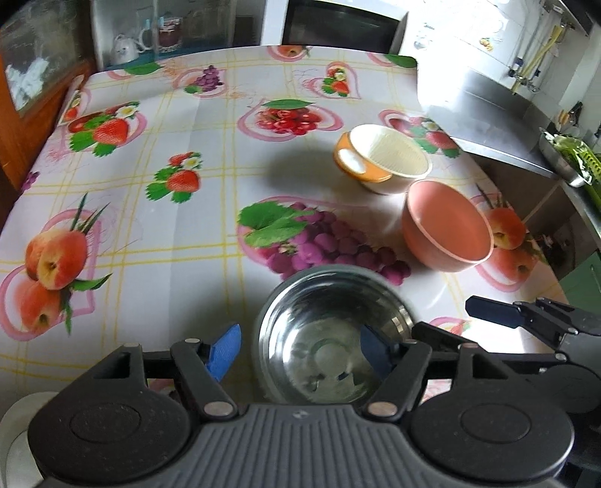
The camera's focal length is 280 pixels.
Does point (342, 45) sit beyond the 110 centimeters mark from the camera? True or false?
false

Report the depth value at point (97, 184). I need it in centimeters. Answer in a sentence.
From where the picture was taken, point (97, 184) is about 28.6 centimeters away.

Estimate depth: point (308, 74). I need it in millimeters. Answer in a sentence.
From where the picture was taken, point (308, 74) is about 503 millimeters away.

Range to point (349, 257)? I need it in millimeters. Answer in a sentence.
Measured from the camera, point (349, 257) is 286 millimeters away.

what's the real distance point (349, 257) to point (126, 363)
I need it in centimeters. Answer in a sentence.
Point (349, 257) and point (126, 363) are 23.8 centimeters apart.

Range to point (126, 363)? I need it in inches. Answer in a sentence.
Seen from the camera, point (126, 363) lies at a depth of 3.1 inches.

